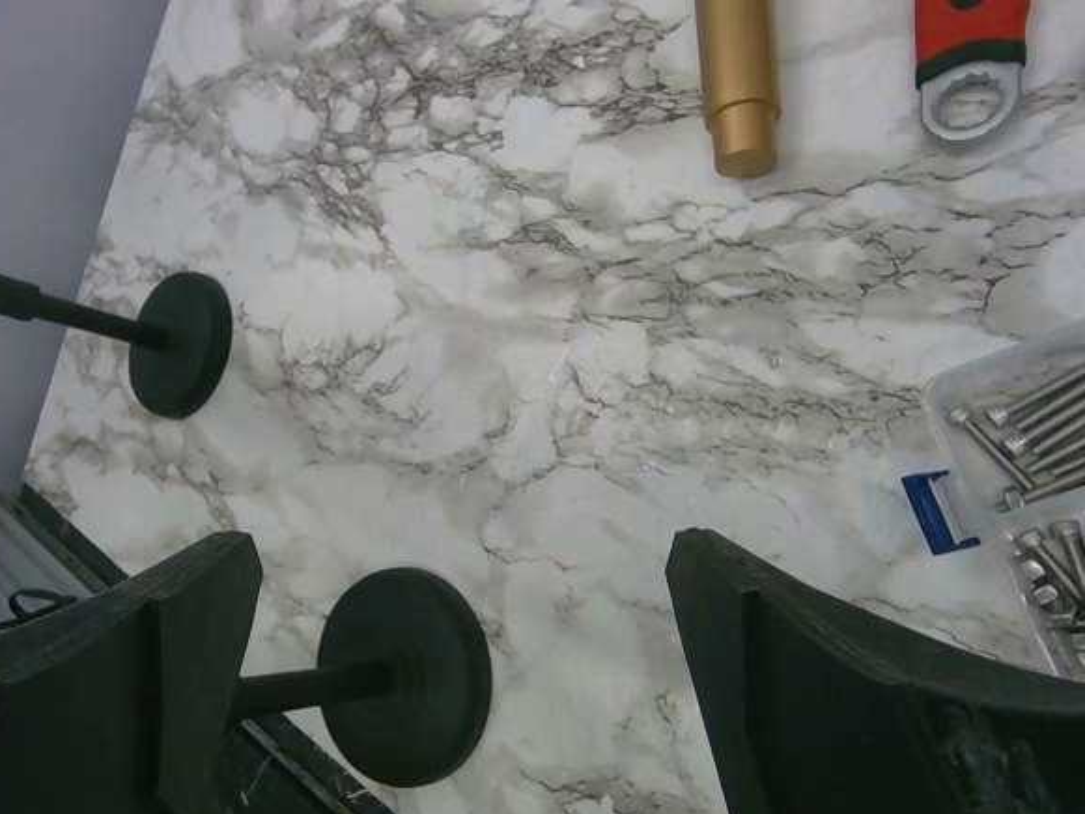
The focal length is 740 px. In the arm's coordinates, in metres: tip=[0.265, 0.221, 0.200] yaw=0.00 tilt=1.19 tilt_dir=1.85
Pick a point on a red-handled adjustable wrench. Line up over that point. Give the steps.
Red-handled adjustable wrench: pixel (970, 42)
Where the gripper would land: (736, 582)
Gap right in the picture ≈ 0.108 m
Gap up in the picture ≈ 0.186 m
Picture right, in the arm's axes = (cos(yaw), sin(yaw)) = (cos(0.00), sin(0.00)) = (1.000, 0.000)
Picture up, in the arm's axes = (-sin(yaw), cos(yaw)) = (0.000, 1.000)
Move = gap right * picture right + gap up * picture up = 0.108 * (1.000, 0.000) + 0.186 * (0.000, 1.000) = (0.108, 0.186) m
Target = tip + move = (0.265, 0.221) + (0.108, 0.186) = (0.373, 0.407) m
Length of the move = sqrt(0.108^2 + 0.186^2) = 0.215 m
Lined up before the move (within 0.02 m)? 0.215 >= 0.02, so no
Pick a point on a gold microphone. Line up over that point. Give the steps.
Gold microphone: pixel (738, 56)
Where the gripper would land: (736, 582)
Gap right in the picture ≈ 0.032 m
Gap up in the picture ≈ 0.209 m
Picture right, in the arm's axes = (cos(yaw), sin(yaw)) = (cos(0.00), sin(0.00)) = (1.000, 0.000)
Picture up, in the arm's axes = (-sin(yaw), cos(yaw)) = (0.000, 1.000)
Move = gap right * picture right + gap up * picture up = 0.032 * (1.000, 0.000) + 0.209 * (0.000, 1.000) = (0.032, 0.209) m
Target = tip + move = (0.265, 0.221) + (0.032, 0.209) = (0.297, 0.430) m
Length of the move = sqrt(0.032^2 + 0.209^2) = 0.211 m
Lined up before the move (within 0.02 m)? 0.211 >= 0.02, so no
